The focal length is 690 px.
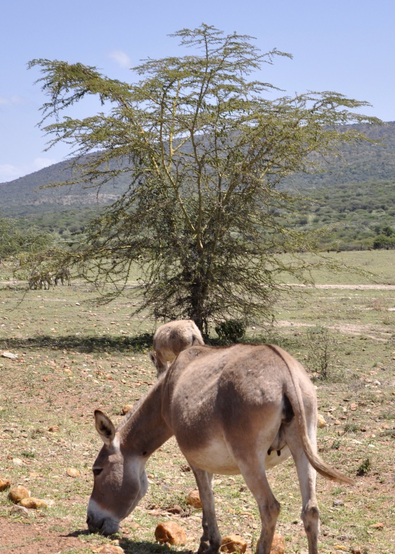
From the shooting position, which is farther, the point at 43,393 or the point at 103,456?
the point at 43,393

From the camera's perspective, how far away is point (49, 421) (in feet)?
32.9

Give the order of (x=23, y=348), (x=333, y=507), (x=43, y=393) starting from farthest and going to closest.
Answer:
(x=23, y=348) > (x=43, y=393) > (x=333, y=507)

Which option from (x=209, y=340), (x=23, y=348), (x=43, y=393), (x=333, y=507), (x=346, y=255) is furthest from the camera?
(x=346, y=255)

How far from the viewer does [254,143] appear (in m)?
18.2

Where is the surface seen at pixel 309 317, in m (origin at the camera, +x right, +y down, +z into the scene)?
(3.96, 1.42, 24.37)

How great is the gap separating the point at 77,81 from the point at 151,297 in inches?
240

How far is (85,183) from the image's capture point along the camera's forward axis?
19.5m

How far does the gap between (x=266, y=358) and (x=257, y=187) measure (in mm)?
13548

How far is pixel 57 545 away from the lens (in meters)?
5.38

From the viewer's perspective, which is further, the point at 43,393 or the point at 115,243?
the point at 115,243

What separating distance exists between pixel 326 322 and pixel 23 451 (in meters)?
15.9

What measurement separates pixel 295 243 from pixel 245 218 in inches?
60.7

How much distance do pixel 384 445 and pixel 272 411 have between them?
4.96m

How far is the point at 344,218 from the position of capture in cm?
7736

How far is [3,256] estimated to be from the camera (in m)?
38.1

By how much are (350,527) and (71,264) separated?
13.6m

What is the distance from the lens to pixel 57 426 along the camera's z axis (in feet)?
31.6

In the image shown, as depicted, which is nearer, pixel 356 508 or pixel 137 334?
pixel 356 508

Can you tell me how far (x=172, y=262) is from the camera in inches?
730

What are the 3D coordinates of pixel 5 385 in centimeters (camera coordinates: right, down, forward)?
(-331, 188, 1206)

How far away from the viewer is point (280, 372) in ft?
16.3

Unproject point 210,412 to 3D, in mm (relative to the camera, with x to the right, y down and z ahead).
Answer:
(97, 1002, 5099)
